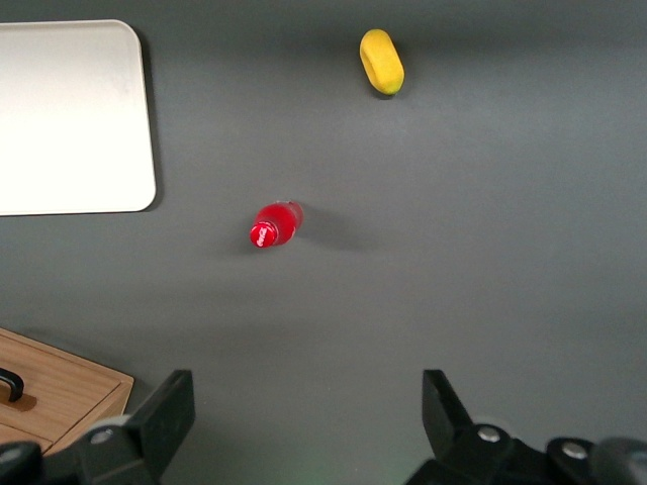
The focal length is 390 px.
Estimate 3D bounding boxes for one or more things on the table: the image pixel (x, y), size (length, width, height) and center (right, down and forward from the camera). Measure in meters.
1. red bottle: [276, 223]; [0.050, 0.041, 0.170]; [-0.056, -0.030, 0.520] m

